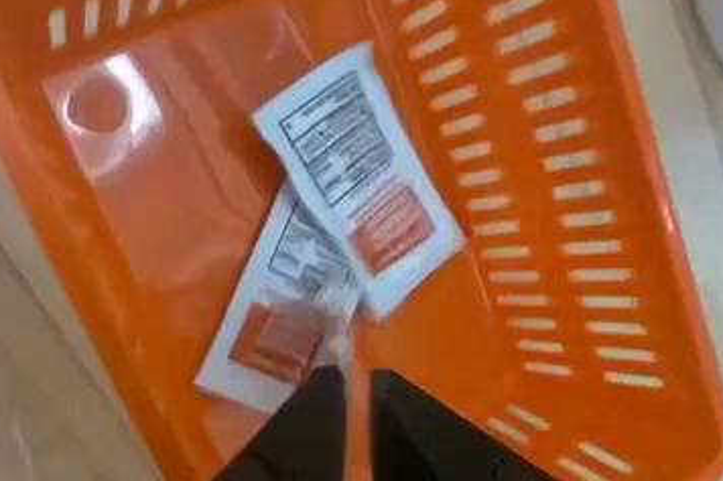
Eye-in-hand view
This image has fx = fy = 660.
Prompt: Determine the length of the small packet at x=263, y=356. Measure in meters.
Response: I'd guess 0.045 meters.

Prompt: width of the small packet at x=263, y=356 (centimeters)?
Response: Probably around 2.5 centimeters.

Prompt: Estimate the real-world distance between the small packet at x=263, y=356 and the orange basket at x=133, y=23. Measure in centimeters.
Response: 7.9 centimeters or so.

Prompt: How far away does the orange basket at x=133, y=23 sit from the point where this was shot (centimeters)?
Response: 13.7 centimeters from the camera.

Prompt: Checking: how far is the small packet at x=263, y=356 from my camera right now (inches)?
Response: 6.2 inches from the camera.

